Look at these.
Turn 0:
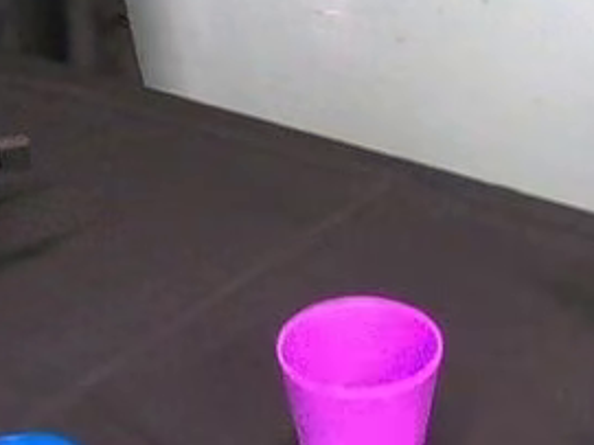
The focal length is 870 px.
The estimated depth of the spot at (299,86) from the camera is 111.2 cm.
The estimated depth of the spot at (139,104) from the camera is 82.2 cm.
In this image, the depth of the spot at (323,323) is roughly 36.0 cm.
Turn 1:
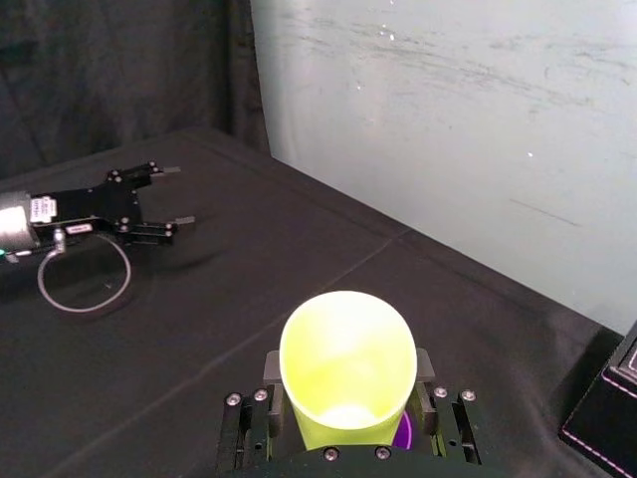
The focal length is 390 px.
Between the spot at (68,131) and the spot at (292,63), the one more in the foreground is the spot at (68,131).
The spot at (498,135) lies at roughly 67.6 cm from the camera.
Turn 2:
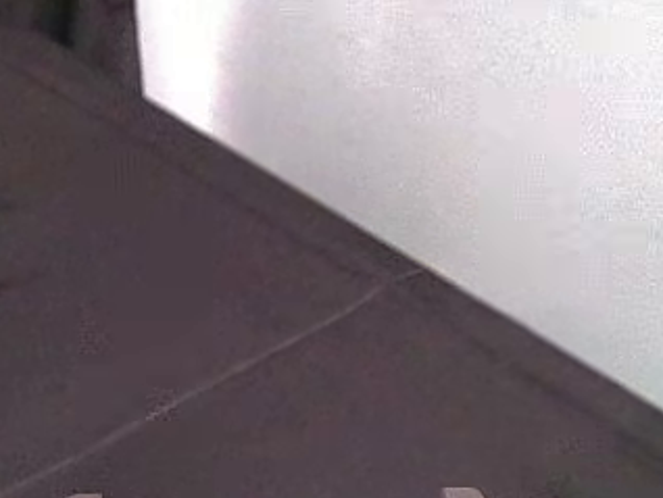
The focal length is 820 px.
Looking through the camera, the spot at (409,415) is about 43.2 cm away.
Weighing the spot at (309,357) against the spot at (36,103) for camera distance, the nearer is the spot at (309,357).
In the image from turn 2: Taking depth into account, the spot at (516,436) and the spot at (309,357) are 11.5 cm apart.
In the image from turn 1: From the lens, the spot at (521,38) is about 58.9 cm away.
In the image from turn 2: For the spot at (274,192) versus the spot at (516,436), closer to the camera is the spot at (516,436).
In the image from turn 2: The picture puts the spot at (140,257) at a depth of 52.3 cm.
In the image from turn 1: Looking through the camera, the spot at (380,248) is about 51.9 cm away.
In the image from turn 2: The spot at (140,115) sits 70.1 cm from the camera.
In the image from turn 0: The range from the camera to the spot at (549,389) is 42.5 cm.
